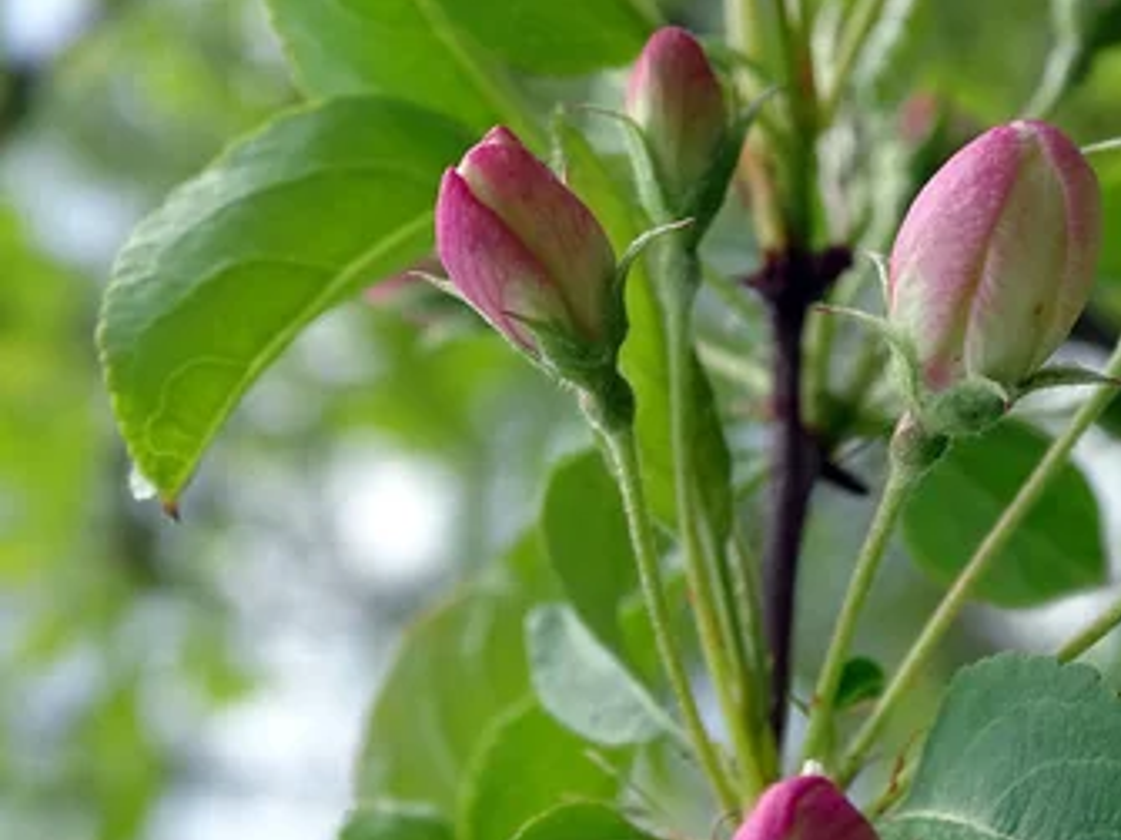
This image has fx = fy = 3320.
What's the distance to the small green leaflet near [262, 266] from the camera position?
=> 21.2 cm
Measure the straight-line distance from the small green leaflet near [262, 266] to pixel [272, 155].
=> 0.7 cm
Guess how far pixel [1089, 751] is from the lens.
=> 17.7 cm
